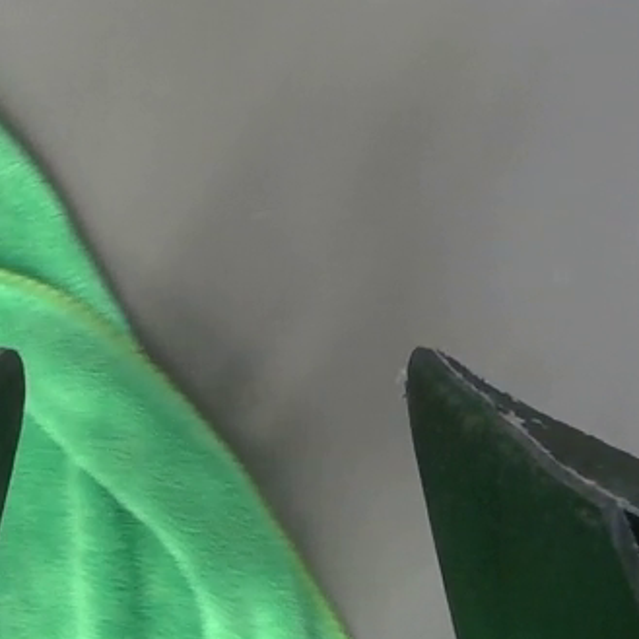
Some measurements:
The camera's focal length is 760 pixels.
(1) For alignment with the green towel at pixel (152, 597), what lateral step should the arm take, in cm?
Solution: 1.8 centimeters left
